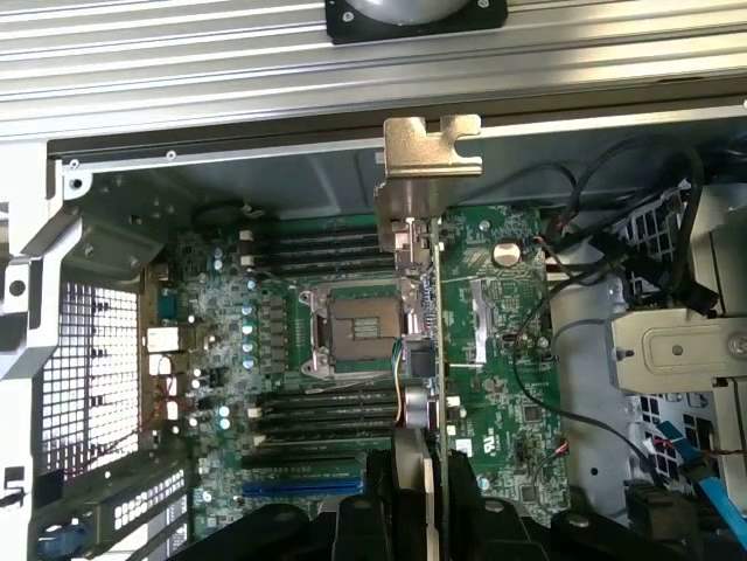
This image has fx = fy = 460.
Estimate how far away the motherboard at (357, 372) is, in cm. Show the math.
Actual size ≈ 24.8 cm
Edge pixels: (188, 382), (510, 364)
Size in pixels = sqrt((510 - 188)^2 + (382 - 364)^2) = 323 px
Distance from the camera = focal length * actual size / size in pixels = 460 * 24.8 / 323 = 35.3 cm
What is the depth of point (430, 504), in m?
0.11
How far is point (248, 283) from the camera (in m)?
0.37
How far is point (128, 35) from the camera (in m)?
0.42
